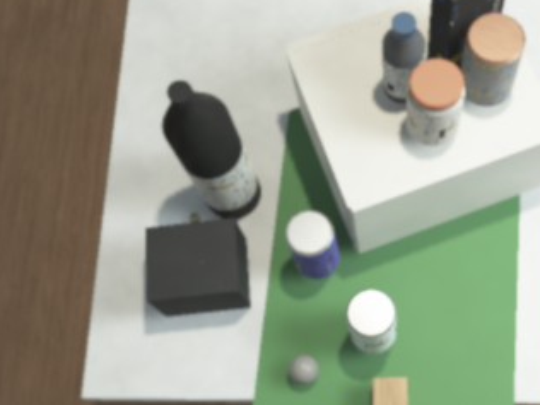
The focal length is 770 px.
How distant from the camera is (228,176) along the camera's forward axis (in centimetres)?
107.5

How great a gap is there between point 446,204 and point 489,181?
0.068 meters

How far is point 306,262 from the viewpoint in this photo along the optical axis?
107.3cm

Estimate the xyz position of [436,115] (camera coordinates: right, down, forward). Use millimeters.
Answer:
(202, -107, 934)

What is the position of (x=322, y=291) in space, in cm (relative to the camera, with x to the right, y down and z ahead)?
(7.7, 13.2, 114.4)

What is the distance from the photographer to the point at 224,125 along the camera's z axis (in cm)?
99.7

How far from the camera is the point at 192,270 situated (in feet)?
3.569

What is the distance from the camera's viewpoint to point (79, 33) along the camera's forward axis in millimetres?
2381

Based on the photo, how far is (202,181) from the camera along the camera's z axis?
108.1 cm

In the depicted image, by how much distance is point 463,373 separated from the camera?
1065 millimetres

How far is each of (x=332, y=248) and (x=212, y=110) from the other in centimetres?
25.0

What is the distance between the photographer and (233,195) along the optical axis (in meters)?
1.130

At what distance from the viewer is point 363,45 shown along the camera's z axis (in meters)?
1.088

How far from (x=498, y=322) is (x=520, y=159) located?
24.1 cm

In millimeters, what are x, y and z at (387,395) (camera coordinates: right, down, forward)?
(159, 264, 1028)
